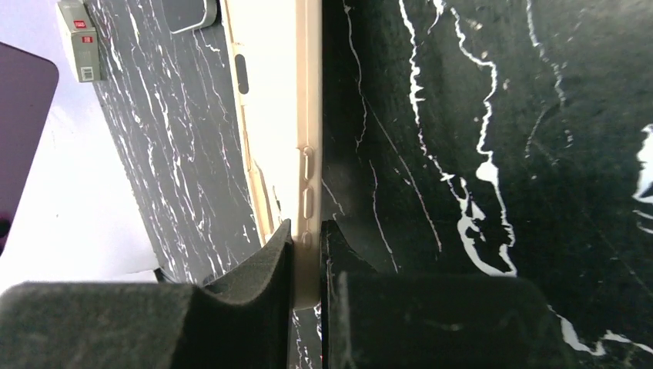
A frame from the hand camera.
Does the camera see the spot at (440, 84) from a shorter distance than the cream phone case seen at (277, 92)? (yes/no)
Yes.
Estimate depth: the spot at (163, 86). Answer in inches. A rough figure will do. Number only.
13
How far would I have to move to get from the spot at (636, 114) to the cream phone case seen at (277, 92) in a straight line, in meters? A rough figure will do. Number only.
0.13
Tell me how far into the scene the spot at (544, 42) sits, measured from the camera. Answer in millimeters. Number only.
86
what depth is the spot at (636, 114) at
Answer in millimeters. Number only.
77
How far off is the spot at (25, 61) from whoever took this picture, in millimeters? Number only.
188
